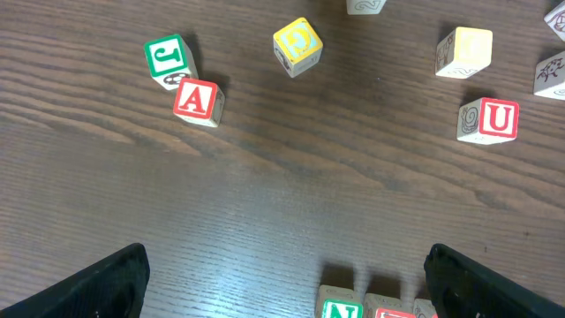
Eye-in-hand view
Give the depth of point column 527, row 272 relative to the camera. Report lengths in metres. No need to be exact.

Looks like 0.24 m.

Find the depth of point column 24, row 289. Report lengths in metres. No need to be exact.

Around 0.24 m.

How much distance separates the camera from point column 203, row 59 in metres? No need to be exact.

Maybe 0.26 m.

Range to point column 451, row 147 in metres? No need to be exact.

I'd say 0.25 m.

What's the z-distance of point column 163, row 132 from the camera in metres? No need to be exact.

Its depth is about 0.25 m.

Say the depth of point column 368, row 280. Report lengths in metres. No need to be exact.

Around 0.24 m.

Estimate depth: point column 399, row 144. Report lengths in metres. No need to be exact.

Around 0.25 m.

How far apart are point column 399, row 144 and point column 527, row 272 in real space, point to point in metres? No need to be exact.

They're about 0.15 m apart.

